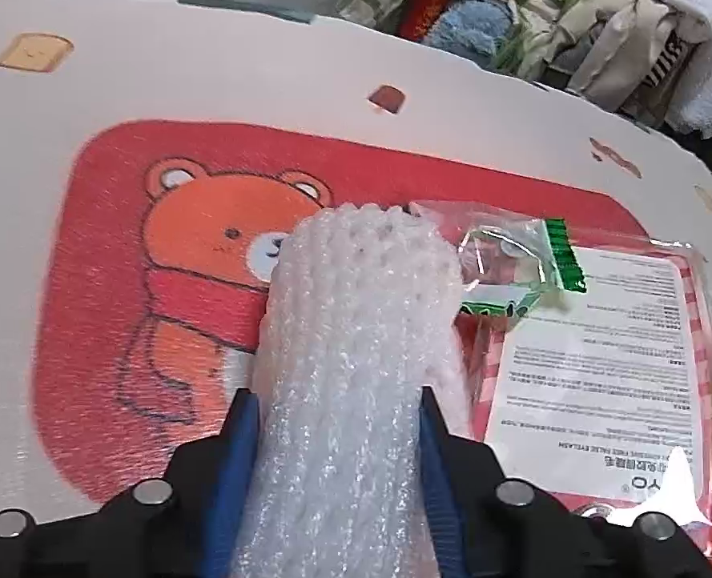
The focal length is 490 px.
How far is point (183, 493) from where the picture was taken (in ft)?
0.259

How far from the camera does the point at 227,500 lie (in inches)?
3.21

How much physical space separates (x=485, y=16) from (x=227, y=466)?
825 mm

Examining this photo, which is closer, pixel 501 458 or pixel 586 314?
pixel 501 458

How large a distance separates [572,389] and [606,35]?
0.677m

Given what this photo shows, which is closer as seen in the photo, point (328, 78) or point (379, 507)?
point (379, 507)

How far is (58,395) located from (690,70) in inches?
38.72

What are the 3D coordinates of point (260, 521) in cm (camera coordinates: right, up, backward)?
(-1.9, -4.9, -9.3)

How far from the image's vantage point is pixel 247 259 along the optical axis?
0.188m

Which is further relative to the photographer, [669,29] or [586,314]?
[669,29]

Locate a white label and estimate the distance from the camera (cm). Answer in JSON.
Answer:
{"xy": [599, 374], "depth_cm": 17.7}

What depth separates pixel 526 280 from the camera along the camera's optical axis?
203mm

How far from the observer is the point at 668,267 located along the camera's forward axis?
207 mm

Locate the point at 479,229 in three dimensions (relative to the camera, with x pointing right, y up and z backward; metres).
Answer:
(0.057, 0.027, -0.220)

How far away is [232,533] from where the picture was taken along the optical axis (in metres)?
0.079

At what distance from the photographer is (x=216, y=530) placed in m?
0.073

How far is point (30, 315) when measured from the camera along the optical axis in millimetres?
140

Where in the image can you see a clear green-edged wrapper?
[511,266]

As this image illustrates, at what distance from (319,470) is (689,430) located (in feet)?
0.471

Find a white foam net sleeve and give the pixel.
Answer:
(343,422)
